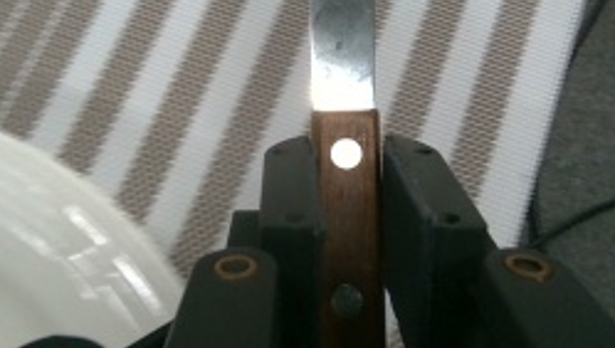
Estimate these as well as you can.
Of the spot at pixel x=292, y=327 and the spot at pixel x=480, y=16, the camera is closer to the spot at pixel x=292, y=327.
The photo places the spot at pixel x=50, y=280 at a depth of 5 inches.
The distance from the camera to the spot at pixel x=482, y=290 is 3 inches.
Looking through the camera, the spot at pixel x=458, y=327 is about 3 inches away.
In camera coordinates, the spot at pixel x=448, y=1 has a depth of 7 inches.
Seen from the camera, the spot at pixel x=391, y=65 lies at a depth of 7 inches.
